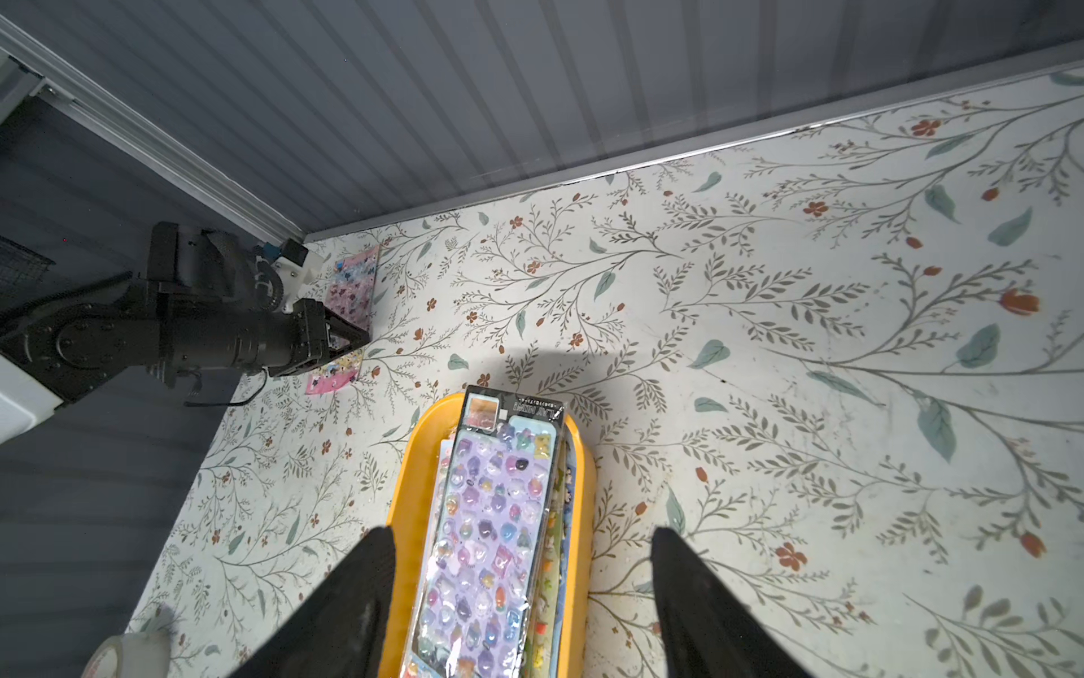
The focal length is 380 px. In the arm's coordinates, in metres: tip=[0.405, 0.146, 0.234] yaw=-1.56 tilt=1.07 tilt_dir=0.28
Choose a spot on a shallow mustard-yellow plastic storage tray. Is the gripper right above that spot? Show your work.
Shallow mustard-yellow plastic storage tray: pixel (408, 516)
Going straight down, the gripper lands at: (666, 569)
Gap right in the image ≈ -0.196 m
Gap up in the image ≈ 0.035 m
Image right, in the arm's axes = (cos(yaw), sin(yaw)) = (cos(-1.56), sin(-1.56)) = (0.011, -1.000)
Image up, in the arm's axes = (-sin(yaw), cos(yaw)) = (1.000, 0.011)
Move = gap right × image right + gap up × image up = -0.196 × (0.011, -1.000) + 0.035 × (1.000, 0.011) = (0.033, 0.196) m
Target = tip + move = (0.405, 0.146) + (0.033, 0.196) = (0.438, 0.342) m
Distance to move = √(0.033² + 0.196²) = 0.199 m
Lined up (within 0.02 m)? 0.199 ≥ 0.02, so no
